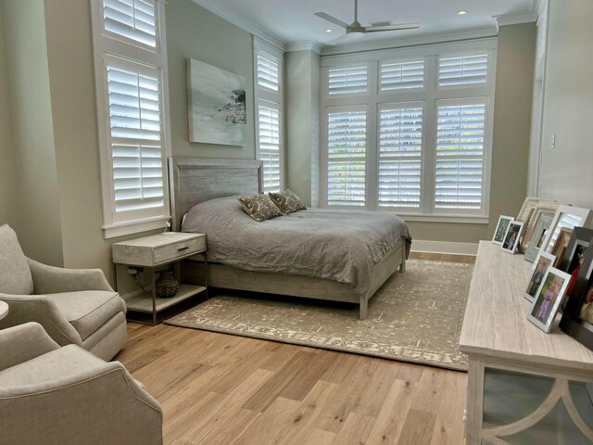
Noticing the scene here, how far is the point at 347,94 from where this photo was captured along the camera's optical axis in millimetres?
6730

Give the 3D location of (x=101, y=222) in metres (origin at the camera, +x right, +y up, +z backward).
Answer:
(-1.57, 0.00, -3.57)

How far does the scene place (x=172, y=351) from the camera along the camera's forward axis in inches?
118

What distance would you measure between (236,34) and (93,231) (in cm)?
312

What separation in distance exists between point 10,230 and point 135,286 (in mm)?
1369

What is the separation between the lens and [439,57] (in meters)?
6.15

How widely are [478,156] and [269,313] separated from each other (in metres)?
3.94

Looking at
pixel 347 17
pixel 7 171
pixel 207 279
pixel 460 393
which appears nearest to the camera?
pixel 460 393

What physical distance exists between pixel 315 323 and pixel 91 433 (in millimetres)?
2254

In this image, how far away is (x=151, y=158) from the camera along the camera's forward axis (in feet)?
13.3

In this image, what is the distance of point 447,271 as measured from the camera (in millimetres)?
5254

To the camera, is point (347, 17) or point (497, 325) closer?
point (497, 325)

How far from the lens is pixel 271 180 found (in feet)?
20.7

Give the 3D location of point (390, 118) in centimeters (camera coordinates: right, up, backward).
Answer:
(138, 153, -652)

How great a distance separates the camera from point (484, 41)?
590 cm

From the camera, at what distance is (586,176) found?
6.66ft

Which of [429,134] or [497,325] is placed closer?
[497,325]

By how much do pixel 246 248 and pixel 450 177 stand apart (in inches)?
141

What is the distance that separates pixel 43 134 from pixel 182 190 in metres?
1.44

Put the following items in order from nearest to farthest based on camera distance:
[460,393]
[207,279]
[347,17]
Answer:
[460,393] < [207,279] < [347,17]

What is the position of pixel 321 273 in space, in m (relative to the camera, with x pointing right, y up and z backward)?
(0.21, -0.42, -3.65)

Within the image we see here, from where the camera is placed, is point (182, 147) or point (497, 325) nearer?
point (497, 325)

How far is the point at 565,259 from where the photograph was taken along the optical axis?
5.10ft
